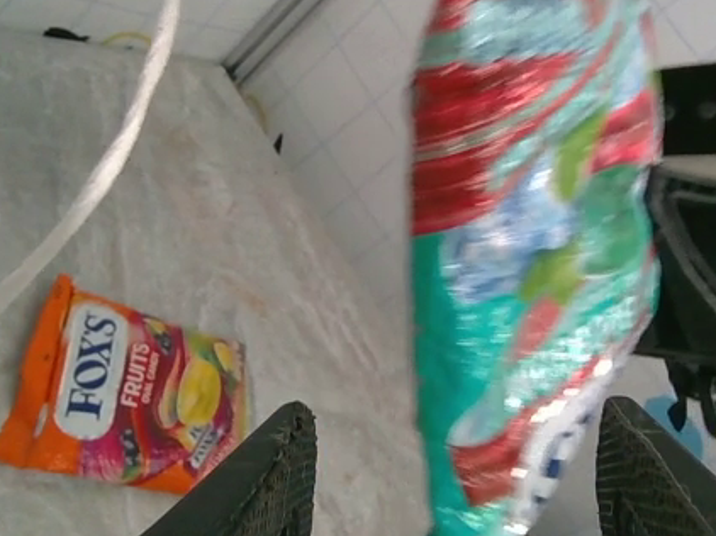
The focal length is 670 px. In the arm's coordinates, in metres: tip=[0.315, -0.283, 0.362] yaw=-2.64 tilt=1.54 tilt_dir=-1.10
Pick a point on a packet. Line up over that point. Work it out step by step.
Packet: at (131, 397)
Going straight down, the gripper lands: below the picture
Error right in the picture ≈ 0.039 m
Error up in the picture ≈ 0.246 m
Picture right, in the arm's axes = (cos(yaw), sin(yaw)) = (cos(-2.64), sin(-2.64)) = (-0.877, -0.481)
Picture up, in the arm's axes = (-sin(yaw), cos(yaw)) = (0.481, -0.877)
Move = error right × picture right + error up × picture up = 0.039 × (-0.877, -0.481) + 0.246 × (0.481, -0.877) = (0.084, -0.235) m
Goal = tip + move = (0.315, -0.283) + (0.084, -0.235) = (0.399, -0.518) m
Length of the move = √(0.084² + (-0.235)²) = 0.250 m
Lined up before moving (within 0.02 m)? 0.250 ≥ 0.02, so no
